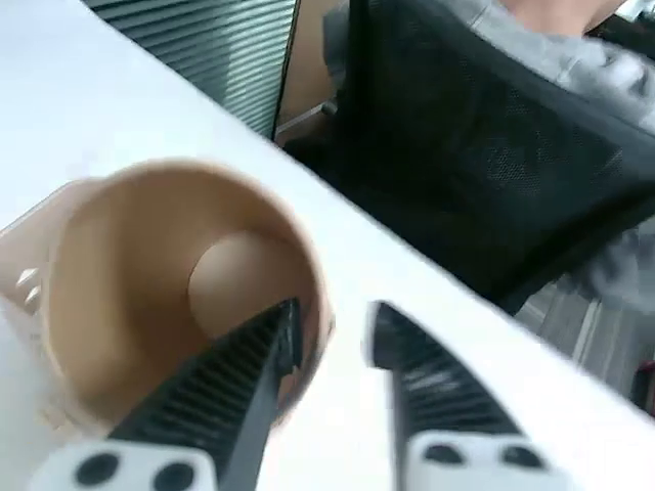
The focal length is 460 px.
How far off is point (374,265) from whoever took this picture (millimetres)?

443 mm

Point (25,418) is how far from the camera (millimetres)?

291 mm

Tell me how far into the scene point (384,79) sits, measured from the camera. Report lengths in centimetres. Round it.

60 cm

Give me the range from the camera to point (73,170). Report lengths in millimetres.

416 mm

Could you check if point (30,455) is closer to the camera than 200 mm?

nope

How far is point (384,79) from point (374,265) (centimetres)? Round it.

28 cm

